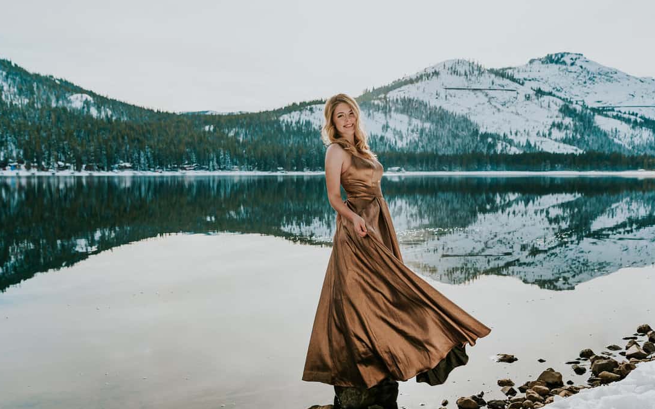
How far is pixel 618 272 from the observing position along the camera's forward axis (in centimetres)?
1271

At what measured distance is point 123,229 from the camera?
20.7m

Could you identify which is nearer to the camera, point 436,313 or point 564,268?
point 436,313

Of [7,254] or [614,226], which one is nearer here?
[7,254]

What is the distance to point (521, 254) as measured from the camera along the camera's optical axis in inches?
601

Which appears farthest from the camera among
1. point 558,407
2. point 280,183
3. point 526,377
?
point 280,183

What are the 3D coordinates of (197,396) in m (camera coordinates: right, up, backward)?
(-1.42, -2.09, -5.63)

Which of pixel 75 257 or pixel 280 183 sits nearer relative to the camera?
pixel 75 257

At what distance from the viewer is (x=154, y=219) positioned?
2441 centimetres

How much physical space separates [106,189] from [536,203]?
41.8 meters

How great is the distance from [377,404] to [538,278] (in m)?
7.86

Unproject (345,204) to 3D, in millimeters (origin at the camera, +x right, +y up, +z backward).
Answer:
(180, -1, -5263)

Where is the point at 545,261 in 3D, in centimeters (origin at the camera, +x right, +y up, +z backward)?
(581, -153, -1399)

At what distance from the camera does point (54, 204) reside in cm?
3259

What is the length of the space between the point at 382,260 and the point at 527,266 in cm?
934

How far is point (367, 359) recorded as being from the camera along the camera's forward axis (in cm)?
511

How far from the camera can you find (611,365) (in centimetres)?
618

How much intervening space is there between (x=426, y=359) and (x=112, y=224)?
19850 mm

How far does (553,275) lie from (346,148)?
8.98 metres

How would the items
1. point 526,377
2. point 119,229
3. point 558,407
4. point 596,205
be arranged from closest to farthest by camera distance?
1. point 558,407
2. point 526,377
3. point 119,229
4. point 596,205

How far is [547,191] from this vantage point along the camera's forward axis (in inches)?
1965

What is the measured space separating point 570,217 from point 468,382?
22331 mm

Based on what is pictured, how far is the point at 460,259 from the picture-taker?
46.6ft
